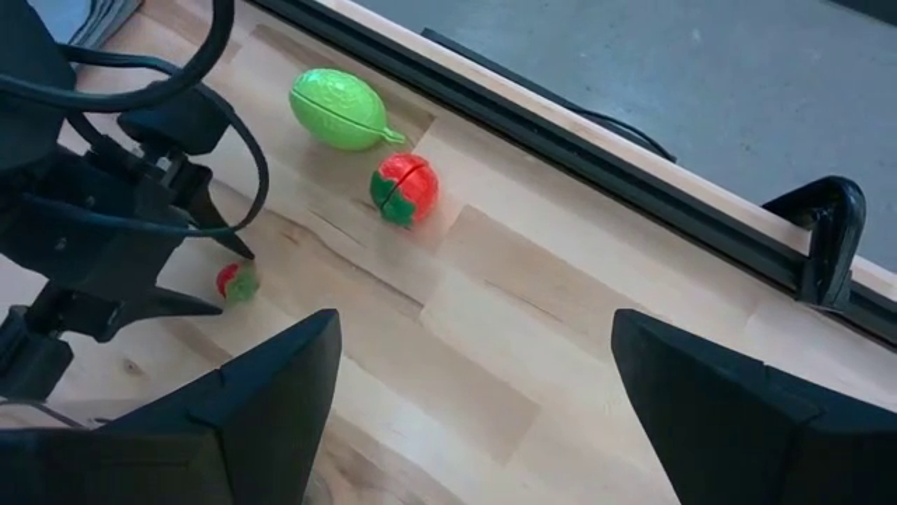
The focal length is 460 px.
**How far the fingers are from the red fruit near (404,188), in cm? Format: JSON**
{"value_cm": 18.5}

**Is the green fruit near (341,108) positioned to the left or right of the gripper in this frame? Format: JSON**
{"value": "left"}

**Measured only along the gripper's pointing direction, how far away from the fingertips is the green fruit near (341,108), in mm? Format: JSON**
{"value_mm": 215}

